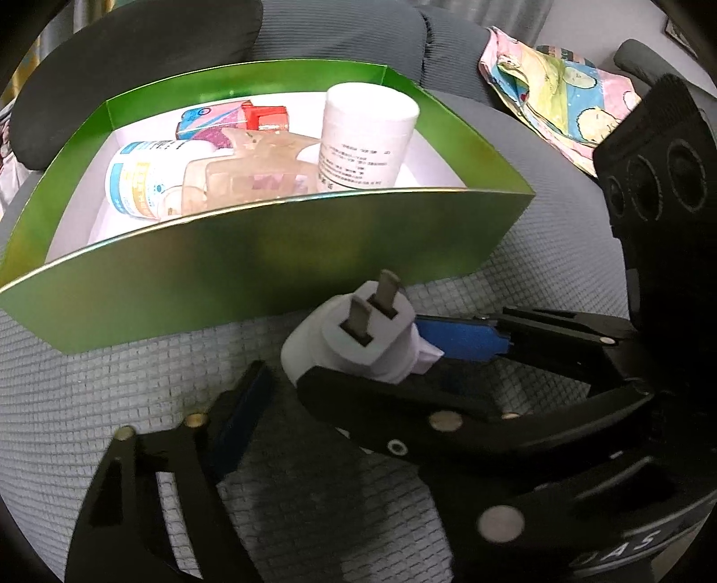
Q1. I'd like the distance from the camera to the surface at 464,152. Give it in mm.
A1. about 141 mm

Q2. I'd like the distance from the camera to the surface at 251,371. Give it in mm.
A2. about 96 mm

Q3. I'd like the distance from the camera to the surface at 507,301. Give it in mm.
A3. about 156 mm

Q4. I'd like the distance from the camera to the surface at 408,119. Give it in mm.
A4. about 97 mm

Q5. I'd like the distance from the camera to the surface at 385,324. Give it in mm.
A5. about 89 mm

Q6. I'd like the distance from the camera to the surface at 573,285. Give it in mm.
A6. about 186 mm

